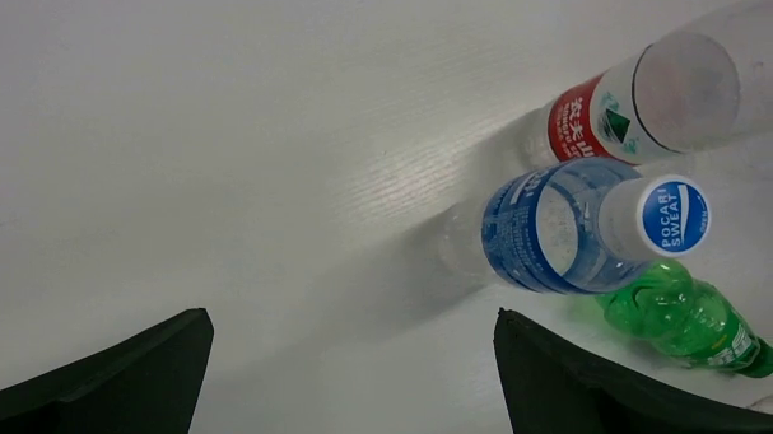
Prompt: Would tapping the green bottle at pixel (673, 309) from the right move it closer to the middle of the image?
Response: yes

Prompt: If you stood where the camera is, facing the same way, which way, right or left, would you turn your head to look straight at the blue-labelled bottle at pixel (576, 227)?
Response: right

Prompt: Were both items moved onto the same ray from the camera without changing their distances, which would be the occluded one, the blue-labelled bottle at pixel (576, 227) or the green bottle at pixel (673, 309)?
Response: the green bottle

